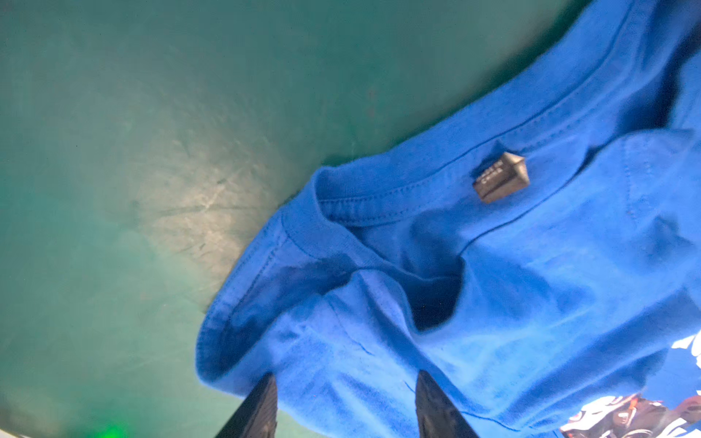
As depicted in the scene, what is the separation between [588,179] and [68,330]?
0.768 feet

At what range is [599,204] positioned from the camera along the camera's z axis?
10.9cm

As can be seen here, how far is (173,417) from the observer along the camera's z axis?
13.9 centimetres

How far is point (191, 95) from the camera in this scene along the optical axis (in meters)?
0.082

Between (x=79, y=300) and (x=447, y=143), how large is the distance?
165 millimetres

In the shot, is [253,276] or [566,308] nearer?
[253,276]

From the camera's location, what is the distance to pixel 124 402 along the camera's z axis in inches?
5.11

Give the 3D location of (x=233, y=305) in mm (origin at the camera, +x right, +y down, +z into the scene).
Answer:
(-50, 34, 108)

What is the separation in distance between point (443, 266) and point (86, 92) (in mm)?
143

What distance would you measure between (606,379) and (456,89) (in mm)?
199

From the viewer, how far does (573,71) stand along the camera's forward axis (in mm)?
90

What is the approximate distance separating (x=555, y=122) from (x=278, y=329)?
0.132 meters

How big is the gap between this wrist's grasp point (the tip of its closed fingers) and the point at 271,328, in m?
0.033

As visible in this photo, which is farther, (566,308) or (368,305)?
(566,308)

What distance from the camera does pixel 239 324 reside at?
4.31 inches

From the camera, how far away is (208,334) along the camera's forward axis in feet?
0.354

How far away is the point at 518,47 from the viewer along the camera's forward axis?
0.089 metres

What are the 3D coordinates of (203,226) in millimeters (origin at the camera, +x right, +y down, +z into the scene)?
(-58, 2, 99)

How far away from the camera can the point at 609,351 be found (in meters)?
0.144

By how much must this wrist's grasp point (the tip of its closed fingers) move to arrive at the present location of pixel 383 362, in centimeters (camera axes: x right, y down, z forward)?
(1.8, 1.2, 2.3)

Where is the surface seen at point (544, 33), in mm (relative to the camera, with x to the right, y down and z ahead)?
(71, -64, 88)

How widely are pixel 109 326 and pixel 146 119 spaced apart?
0.091 meters

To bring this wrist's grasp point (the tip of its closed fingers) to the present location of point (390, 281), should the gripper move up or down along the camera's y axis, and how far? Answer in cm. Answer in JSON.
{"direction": "up", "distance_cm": 2.7}

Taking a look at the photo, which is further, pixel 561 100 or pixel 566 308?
pixel 566 308

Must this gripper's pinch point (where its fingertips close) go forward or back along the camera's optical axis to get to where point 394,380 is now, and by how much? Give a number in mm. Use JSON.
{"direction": "forward", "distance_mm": 31}
